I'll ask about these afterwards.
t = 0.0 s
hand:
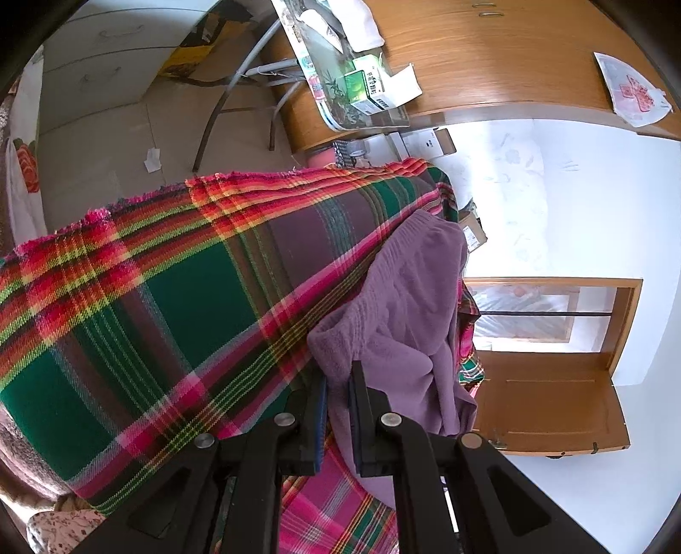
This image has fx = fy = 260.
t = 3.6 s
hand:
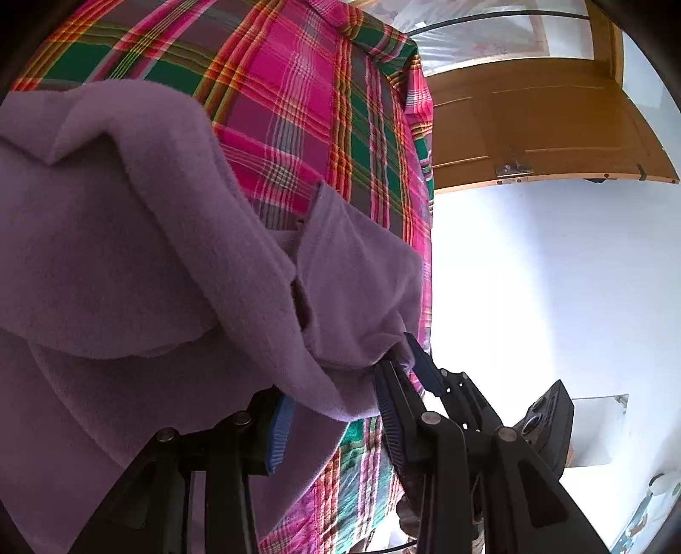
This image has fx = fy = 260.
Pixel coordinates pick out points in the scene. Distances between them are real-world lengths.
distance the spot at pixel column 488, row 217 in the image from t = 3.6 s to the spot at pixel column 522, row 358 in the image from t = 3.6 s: 84.7 centimeters
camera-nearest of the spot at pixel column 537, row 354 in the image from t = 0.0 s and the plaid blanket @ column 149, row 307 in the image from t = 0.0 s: the plaid blanket @ column 149, row 307 in the image from t = 0.0 s
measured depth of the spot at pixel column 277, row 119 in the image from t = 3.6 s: 16.9 centimeters
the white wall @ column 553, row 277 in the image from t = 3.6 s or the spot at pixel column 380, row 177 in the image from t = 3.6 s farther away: the white wall @ column 553, row 277 in the image from t = 3.6 s
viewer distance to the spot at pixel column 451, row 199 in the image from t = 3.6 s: 141.1 centimeters
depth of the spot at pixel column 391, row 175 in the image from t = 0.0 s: 29.1 centimeters
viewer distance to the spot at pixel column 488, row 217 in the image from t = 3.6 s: 128.3 centimeters
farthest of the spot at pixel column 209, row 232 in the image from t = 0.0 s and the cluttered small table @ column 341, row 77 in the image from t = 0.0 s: the cluttered small table @ column 341, row 77 in the image from t = 0.0 s
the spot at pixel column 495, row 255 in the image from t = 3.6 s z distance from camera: 128.0 centimeters
